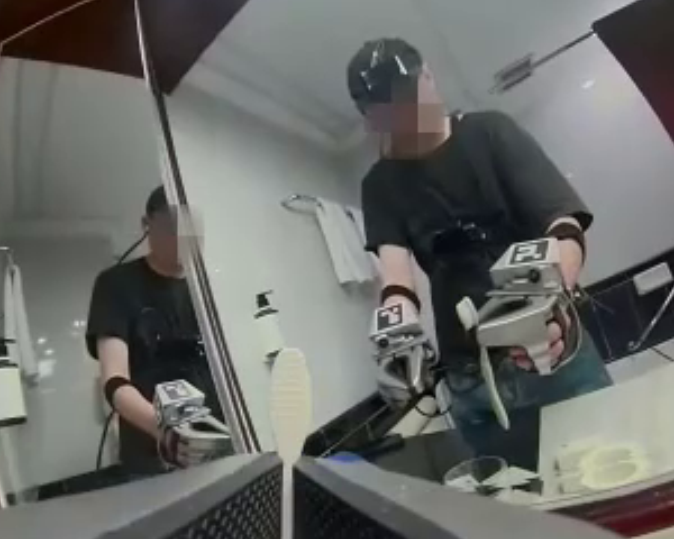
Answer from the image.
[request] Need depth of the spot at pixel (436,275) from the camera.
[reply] 82.2 centimetres
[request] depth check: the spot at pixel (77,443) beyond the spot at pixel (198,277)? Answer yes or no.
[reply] Yes
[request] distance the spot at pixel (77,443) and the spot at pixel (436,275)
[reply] 159.2 centimetres
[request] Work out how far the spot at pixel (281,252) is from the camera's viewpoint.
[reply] 107.5 centimetres
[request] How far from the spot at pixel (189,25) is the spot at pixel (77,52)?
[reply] 30.5 centimetres
